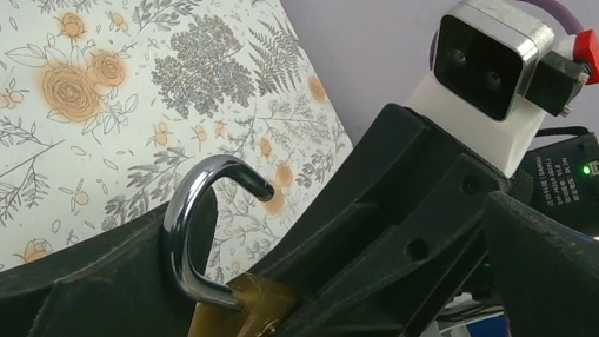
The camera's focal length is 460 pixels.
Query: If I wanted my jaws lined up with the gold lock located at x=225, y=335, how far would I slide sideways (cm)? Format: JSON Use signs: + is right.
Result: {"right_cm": -3.7}
